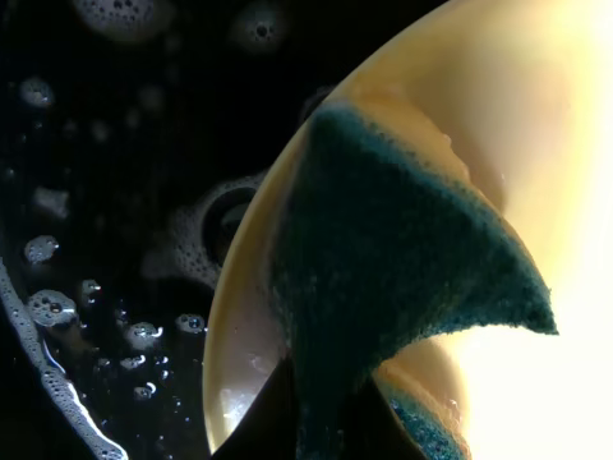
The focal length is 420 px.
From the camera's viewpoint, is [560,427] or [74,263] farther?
[560,427]

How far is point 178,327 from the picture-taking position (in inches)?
3.87

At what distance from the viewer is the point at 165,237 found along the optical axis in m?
0.09

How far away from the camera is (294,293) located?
0.09m

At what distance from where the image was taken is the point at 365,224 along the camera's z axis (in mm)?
83

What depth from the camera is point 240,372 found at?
9.9 centimetres

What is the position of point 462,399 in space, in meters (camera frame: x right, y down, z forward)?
(0.043, 0.046, 0.112)

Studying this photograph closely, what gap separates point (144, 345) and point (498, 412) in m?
0.10

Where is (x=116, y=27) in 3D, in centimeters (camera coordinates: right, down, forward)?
(-3.6, -3.9, 8.0)

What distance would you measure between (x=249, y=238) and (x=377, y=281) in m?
0.03

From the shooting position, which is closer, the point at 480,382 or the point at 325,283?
the point at 325,283

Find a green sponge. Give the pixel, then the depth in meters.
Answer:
[393,257], 0.084 meters

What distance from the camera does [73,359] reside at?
0.313 feet

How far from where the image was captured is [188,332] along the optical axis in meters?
0.10

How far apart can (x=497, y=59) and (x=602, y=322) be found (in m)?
0.08

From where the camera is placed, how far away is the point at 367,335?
0.264ft

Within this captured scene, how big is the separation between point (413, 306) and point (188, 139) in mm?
58
